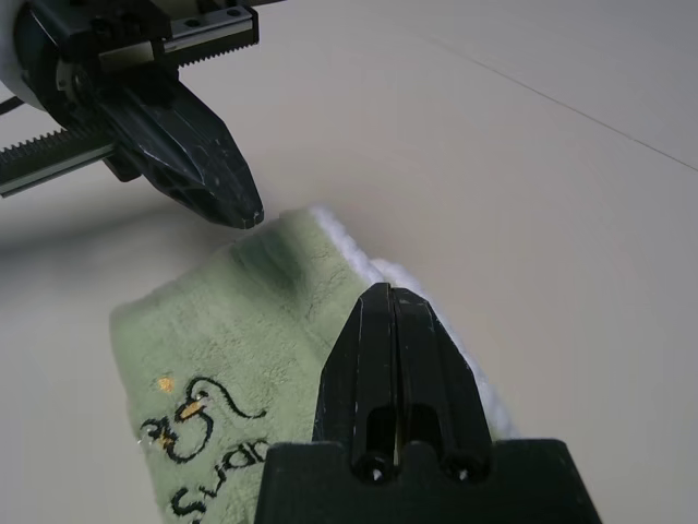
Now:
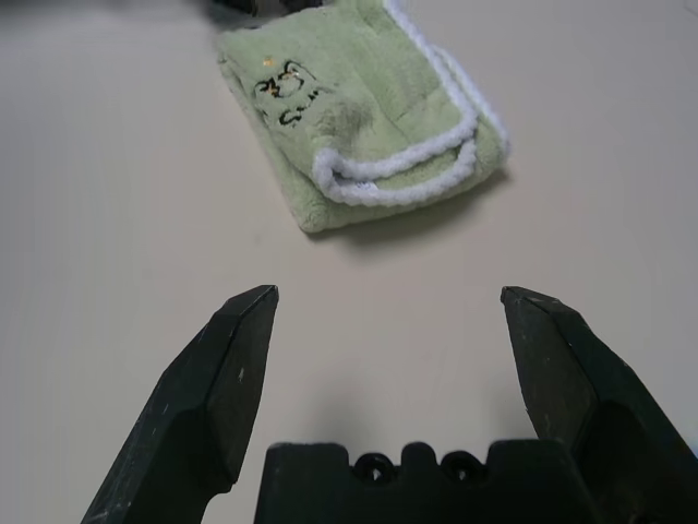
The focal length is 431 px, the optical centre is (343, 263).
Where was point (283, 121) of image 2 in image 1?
[178, 502]
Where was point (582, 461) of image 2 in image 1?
on the gripper
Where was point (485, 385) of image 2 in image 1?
out of view
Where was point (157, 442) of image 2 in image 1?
on the gripper
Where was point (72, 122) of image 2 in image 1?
out of view
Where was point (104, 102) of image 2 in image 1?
out of view
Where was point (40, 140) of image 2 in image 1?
out of view
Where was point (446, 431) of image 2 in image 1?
out of view
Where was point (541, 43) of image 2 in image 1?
[535, 243]
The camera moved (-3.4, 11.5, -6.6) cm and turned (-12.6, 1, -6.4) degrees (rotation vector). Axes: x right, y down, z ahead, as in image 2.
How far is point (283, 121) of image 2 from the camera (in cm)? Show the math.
Same point in image 1: (178, 502)
Lens distortion: small
Corrected for the turn = (178, 502) rotated by (12.6, -1, 6.4) degrees = (165, 373)
Shift in y = 373 - 121 = 252 px
Pixels from centre = 373 - 263 = 110 px
Depth = (focal length · move down - pixels from centre · move ahead) / shift = (431 · 11.5 - 110 · (-6.6)) / 252 = (4956.5 - (-726)) / 252 = 5682.5 / 252 = 22.5 cm
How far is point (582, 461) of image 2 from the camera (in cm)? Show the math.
Same point in image 1: it moves with the camera, so can't triangulate
Estimated depth ≈ 8.2 cm
